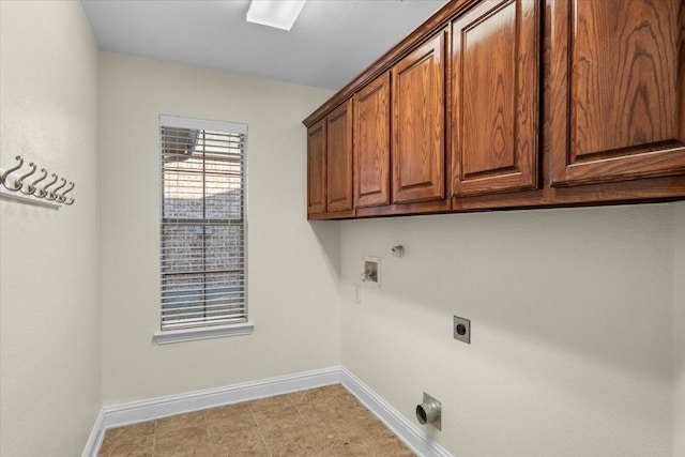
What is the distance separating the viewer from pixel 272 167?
9.61ft

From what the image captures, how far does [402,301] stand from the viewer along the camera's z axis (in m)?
2.34

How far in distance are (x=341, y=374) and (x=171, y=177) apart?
2079mm

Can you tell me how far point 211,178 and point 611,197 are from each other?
250 cm

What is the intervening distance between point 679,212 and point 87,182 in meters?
2.63

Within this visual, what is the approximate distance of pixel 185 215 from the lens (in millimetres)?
2705

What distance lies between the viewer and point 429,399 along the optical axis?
82.0 inches

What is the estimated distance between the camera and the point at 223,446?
7.36ft

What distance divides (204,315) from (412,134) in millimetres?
2036

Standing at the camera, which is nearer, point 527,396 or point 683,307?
point 683,307

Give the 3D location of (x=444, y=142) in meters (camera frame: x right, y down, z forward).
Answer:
(0.42, -0.35, 1.51)

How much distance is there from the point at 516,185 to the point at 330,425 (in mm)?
2047

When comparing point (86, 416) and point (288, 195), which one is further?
point (288, 195)

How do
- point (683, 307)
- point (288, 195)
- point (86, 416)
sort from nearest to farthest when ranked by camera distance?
point (683, 307) < point (86, 416) < point (288, 195)

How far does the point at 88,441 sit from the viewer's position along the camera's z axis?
2068 millimetres

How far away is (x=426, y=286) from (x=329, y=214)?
0.87m

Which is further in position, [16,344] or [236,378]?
[236,378]

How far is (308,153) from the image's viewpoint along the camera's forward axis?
9.86 feet

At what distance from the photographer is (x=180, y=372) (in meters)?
2.67

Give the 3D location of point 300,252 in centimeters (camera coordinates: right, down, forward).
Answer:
(-35, 19, 304)

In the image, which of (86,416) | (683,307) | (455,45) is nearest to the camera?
(683,307)

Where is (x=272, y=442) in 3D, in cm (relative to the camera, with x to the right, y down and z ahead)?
(-43, 133, 228)

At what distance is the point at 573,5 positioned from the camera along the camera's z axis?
100cm
